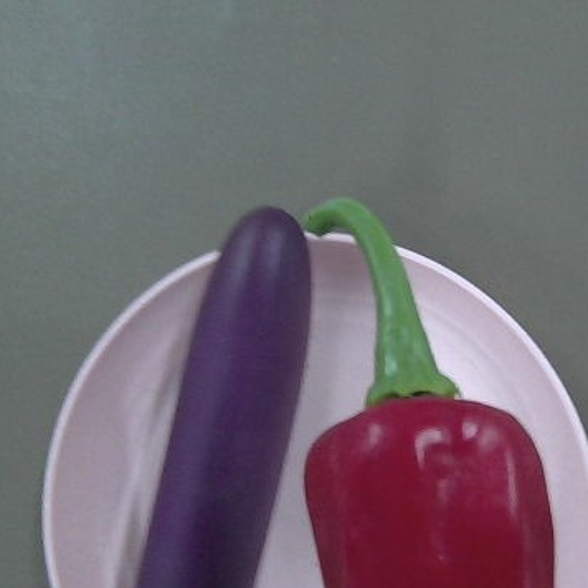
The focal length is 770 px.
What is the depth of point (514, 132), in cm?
29.2
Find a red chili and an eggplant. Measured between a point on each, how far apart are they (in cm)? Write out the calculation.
Red chili: pixel (425, 488), depth ≈ 12.0 cm
Eggplant: pixel (241, 379), depth ≈ 24.1 cm
Difference across the image ≈ 5.6 cm
Depth difference = 24.1 - 12.0 = 12.1 cm
Straight-line distance = sqrt(difference across the image^2 + depth difference^2) = sqrt(5.6^2 + 12.1^2) = 13.3 cm
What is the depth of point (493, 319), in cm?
26.8
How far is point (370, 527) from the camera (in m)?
0.122
